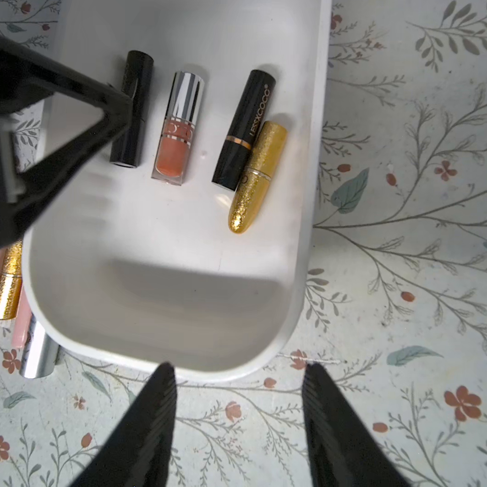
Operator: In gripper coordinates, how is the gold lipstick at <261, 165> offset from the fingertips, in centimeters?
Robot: 1.0 cm right, 1.7 cm up, 13.8 cm forward
